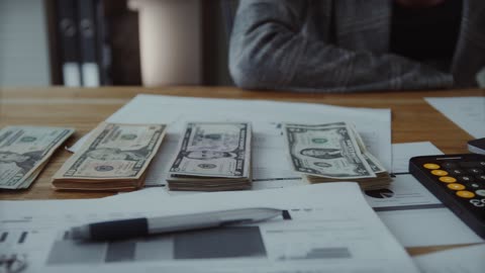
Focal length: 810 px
wondering how long the white paper at (x=261, y=127) is
Answer in m. Roughly is fine.
Answer: 0.32 meters
How long is it, the black pen? Answer in m. Roughly is fine.
Answer: 0.14 meters
Tell me the distance from the viewpoint to the pile of cash at (x=111, y=158). Answer in m. Roughly is fine.
Answer: 0.67 meters
How wide should I open the fingers to get around the pile of cash at (x=111, y=158)? Answer in m. Roughly is fine.
Answer: 0.06 meters
The black pen: how wide? Answer in m. Roughly is fine.
Answer: 0.01 meters
Find the distance between the white paper at (x=261, y=127) and the camera. Answer in m. Roughly is fine.
Answer: 0.77 meters
